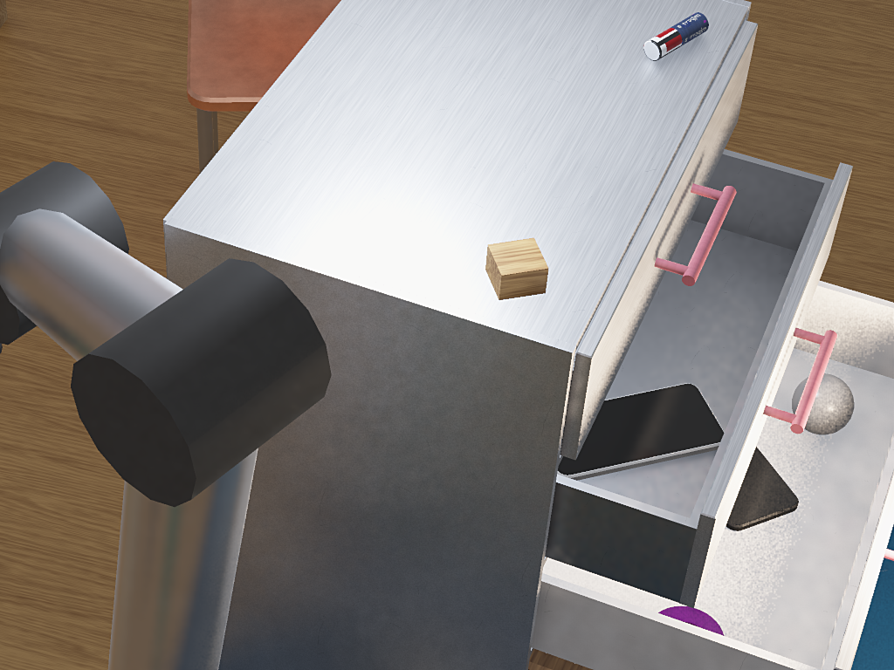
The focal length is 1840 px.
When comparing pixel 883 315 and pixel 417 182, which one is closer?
pixel 417 182

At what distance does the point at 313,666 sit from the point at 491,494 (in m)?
0.342

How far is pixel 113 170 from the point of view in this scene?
3768mm

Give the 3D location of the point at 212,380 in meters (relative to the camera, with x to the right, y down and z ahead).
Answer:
(-0.129, 0.025, 1.011)

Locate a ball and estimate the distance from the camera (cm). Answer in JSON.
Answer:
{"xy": [827, 406], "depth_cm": 169.8}

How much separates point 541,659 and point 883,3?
3.068 meters

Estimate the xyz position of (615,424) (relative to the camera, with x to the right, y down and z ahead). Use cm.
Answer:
(14.2, 7.6, 155.5)

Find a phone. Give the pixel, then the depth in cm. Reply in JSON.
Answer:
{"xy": [646, 432], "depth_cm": 155.0}

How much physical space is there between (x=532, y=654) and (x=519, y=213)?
19.11 inches

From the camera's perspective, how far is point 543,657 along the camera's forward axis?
168.2 cm

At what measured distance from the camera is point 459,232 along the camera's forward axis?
4.494 feet

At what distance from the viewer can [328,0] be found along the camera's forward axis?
11.298 feet

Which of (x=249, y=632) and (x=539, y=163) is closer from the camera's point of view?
(x=539, y=163)

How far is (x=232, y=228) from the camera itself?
1358 millimetres

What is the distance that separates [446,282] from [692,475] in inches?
12.82

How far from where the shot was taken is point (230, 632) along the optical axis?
5.506 feet

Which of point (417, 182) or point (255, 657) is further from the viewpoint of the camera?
point (255, 657)

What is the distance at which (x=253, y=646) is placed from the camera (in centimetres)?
167.7

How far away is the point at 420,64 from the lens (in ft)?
4.988
